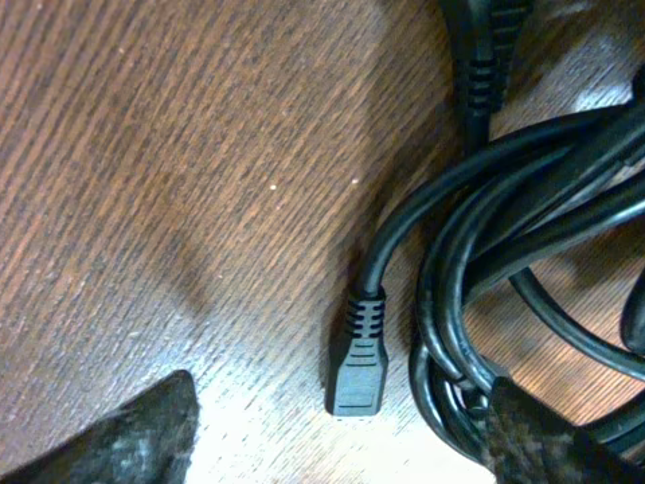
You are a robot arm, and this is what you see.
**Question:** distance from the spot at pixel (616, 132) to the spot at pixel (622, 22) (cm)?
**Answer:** approximately 3.0 cm

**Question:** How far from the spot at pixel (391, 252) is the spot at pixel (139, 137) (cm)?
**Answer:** approximately 5.9 cm

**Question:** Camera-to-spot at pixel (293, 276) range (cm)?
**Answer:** approximately 10.8 cm

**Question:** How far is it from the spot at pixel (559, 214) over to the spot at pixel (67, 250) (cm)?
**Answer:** approximately 10.7 cm

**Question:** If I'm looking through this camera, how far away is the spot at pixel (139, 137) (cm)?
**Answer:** approximately 9.0 cm

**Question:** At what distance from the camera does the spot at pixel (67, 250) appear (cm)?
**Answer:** approximately 9.8 cm

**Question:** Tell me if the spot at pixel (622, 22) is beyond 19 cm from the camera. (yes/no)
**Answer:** no

